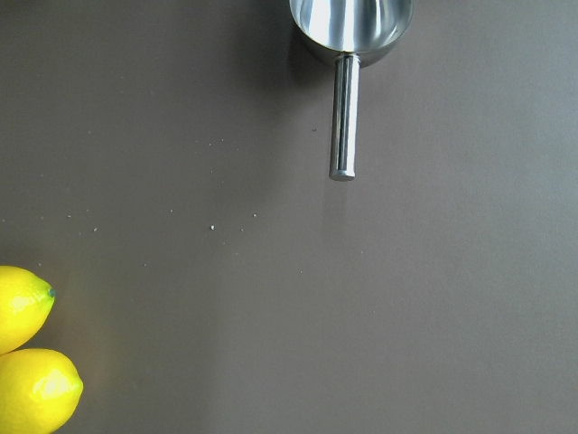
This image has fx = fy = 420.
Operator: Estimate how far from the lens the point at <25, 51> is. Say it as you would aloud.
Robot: Thirty-six centimetres.
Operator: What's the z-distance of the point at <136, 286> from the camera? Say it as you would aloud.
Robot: Thirty-five centimetres.
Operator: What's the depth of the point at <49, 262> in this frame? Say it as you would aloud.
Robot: Thirty-five centimetres.
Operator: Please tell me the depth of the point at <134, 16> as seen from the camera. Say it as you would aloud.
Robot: Thirty-seven centimetres.
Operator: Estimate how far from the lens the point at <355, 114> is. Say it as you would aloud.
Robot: Thirty-one centimetres.
